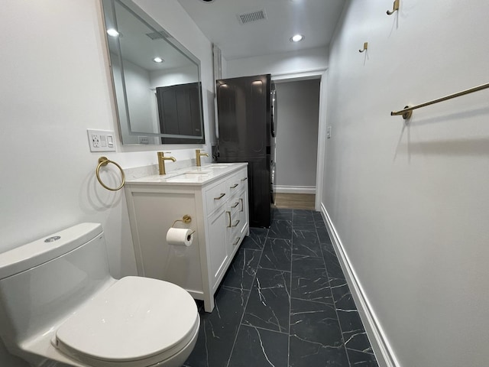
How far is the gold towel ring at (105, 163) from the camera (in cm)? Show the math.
Opposite edges: (109, 159), (110, 191)
Physical size ≈ 18.2 cm
Apparent size = sqrt((110 - 109)^2 + (191 - 159)^2) = 32 px
Focal length ≈ 190 px
Distance = focal length * physical size / apparent size = 190 * 18.2 / 32 = 108.1 cm
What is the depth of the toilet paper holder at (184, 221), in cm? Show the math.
Opposite edges: (170, 227), (194, 231)
Physical size ≈ 15.0 cm
Apparent size = sqrt((194 - 170)^2 + (231 - 227)^2) = 24 px
Distance = focal length * physical size / apparent size = 190 * 15.0 / 24 = 118.8 cm
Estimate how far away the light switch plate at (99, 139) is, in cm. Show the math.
Opposite edges: (88, 140), (114, 140)
Physical size ≈ 15.2 cm
Apparent size = 114 - 88 = 26 px
Distance = focal length * physical size / apparent size = 190 * 15.2 / 26 = 111.1 cm
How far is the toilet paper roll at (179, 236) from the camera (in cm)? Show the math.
Opposite edges: (166, 234), (193, 238)
Physical size ≈ 15.9 cm
Apparent size = sqrt((193 - 166)^2 + (238 - 234)^2) = 27 px
Distance = focal length * physical size / apparent size = 190 * 15.9 / 27 = 111.9 cm
